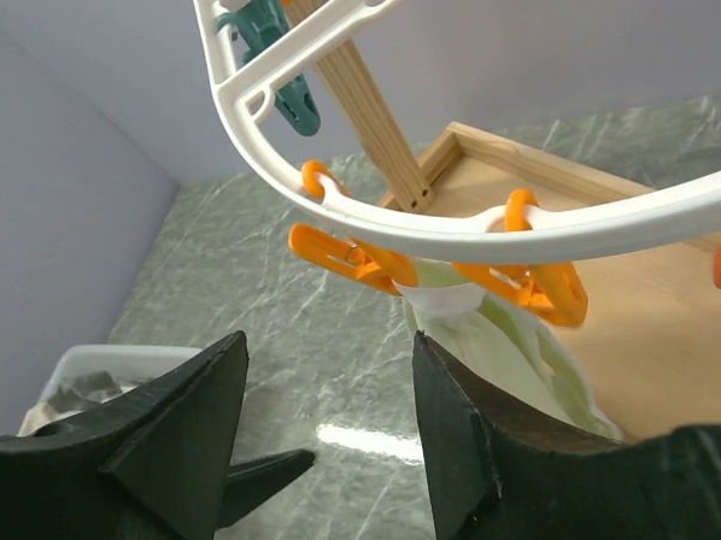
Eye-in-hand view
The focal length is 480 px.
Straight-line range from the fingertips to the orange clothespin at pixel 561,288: 77 mm.
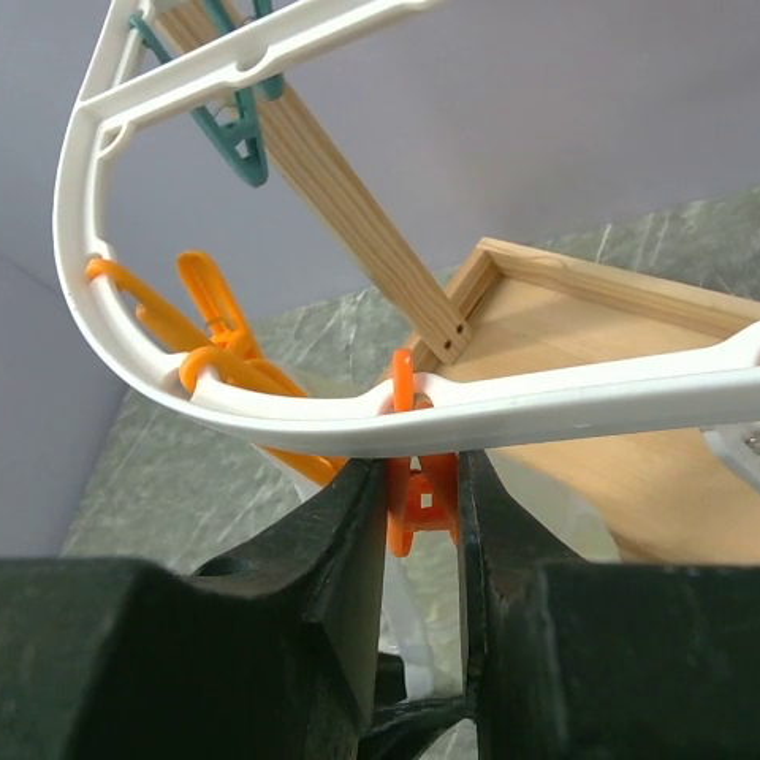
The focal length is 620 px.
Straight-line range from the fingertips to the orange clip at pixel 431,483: 37 mm.
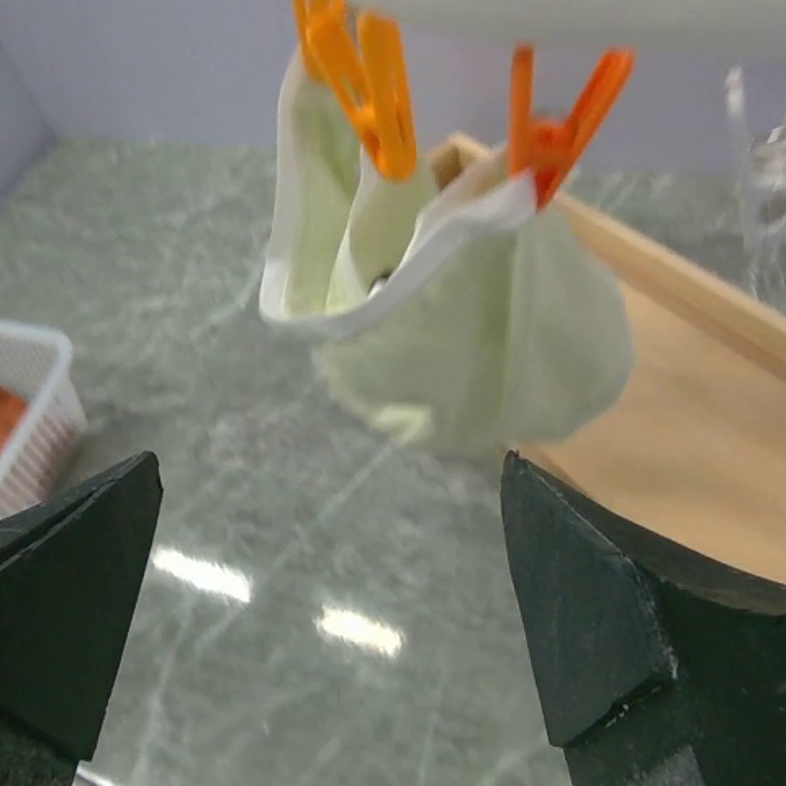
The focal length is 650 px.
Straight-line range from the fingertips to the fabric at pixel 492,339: 137 mm.
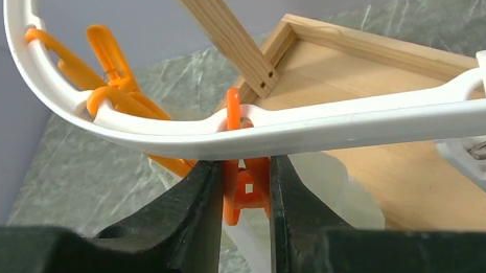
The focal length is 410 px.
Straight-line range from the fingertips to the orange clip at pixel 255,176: 37 mm.
